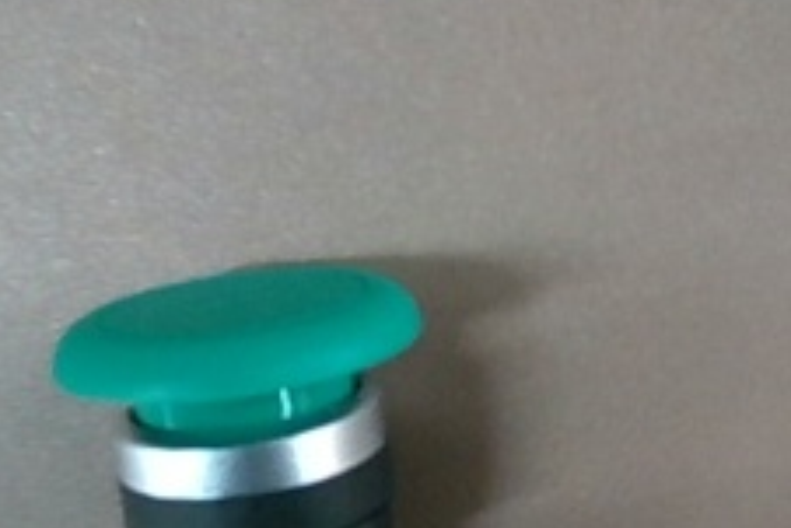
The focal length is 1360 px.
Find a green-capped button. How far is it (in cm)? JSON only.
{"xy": [239, 354], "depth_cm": 14.0}
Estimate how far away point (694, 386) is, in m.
0.157
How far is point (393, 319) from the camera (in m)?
0.147
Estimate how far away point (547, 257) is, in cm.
15.7
